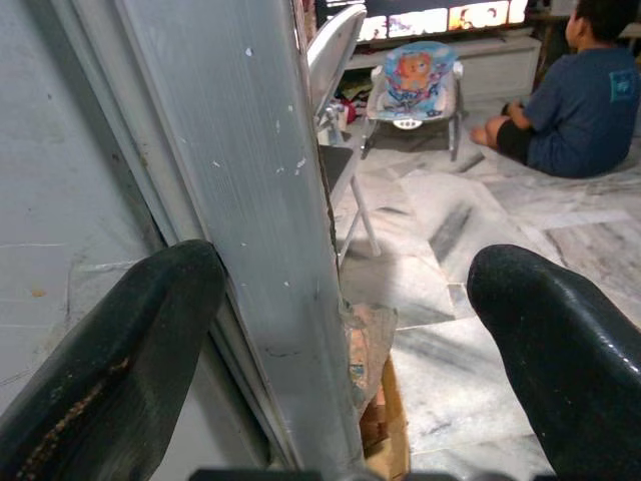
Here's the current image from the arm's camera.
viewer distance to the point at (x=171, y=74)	7.9cm
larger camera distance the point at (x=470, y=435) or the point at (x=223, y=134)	The point at (x=470, y=435)
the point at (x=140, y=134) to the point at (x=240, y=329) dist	6.7cm
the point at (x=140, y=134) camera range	8.6cm
